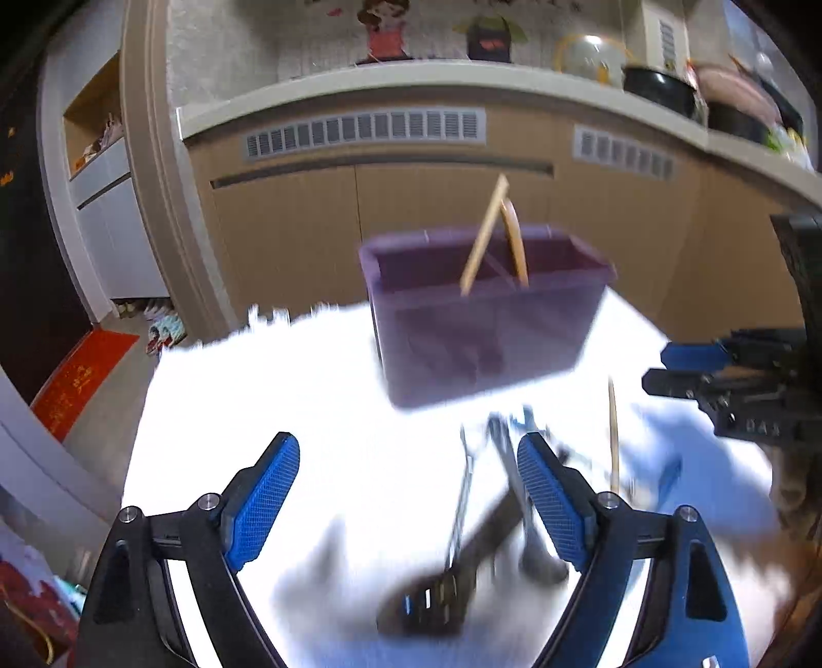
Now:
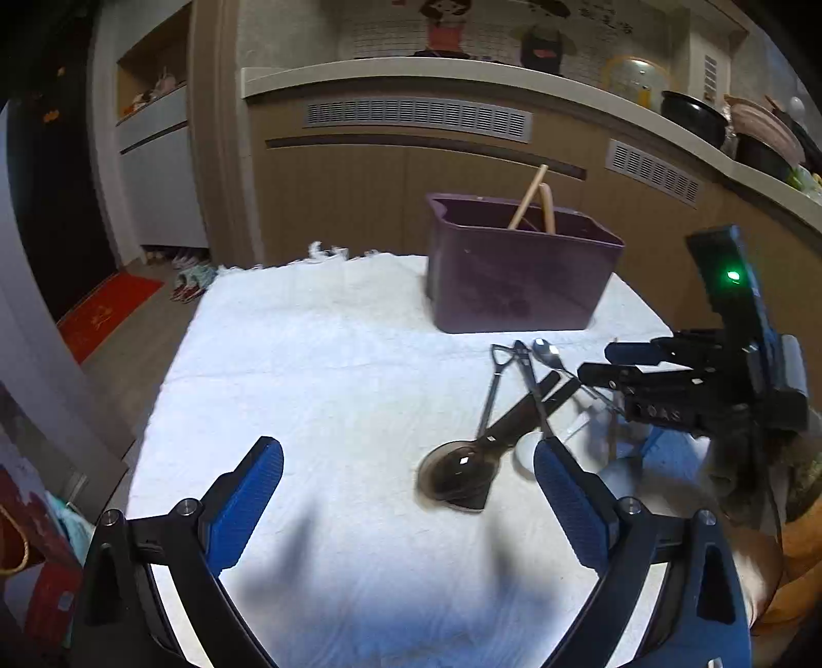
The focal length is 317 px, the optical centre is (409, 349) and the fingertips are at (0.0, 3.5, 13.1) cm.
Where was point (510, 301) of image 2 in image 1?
[480, 356]
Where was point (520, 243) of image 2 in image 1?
[479, 302]
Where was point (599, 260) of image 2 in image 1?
[585, 280]
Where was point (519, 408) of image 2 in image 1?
[497, 504]
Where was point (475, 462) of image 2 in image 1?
[446, 594]
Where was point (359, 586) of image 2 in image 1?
out of view
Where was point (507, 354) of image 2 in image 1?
[479, 435]
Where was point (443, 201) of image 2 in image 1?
[379, 256]
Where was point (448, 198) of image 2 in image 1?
[385, 250]
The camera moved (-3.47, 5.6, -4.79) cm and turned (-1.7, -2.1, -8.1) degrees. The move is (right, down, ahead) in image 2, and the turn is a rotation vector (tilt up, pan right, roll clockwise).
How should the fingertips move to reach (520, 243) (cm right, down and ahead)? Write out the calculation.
Match in image 1: (479, 302)
Lens distortion: too large to triangulate
Estimated depth ~ 22.9 cm
Right of the camera ~ 8.7 cm
Down from the camera ~ -8.4 cm
From the fingertips = (right, down, depth) - fingertips = (8.7, -8.4, 22.9) - (0.0, 3.5, 13.1) = (8.7, -11.9, 9.8) cm
Between the fingers? no
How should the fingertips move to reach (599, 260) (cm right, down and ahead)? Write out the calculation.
Match in image 1: (585, 280)
Lens distortion: too large to triangulate
Estimated depth ~ 24.8 cm
Right of the camera ~ 17.7 cm
Down from the camera ~ -8.3 cm
From the fingertips = (right, down, depth) - fingertips = (17.7, -8.3, 24.8) - (0.0, 3.5, 13.1) = (17.7, -11.8, 11.7) cm
Between the fingers? no
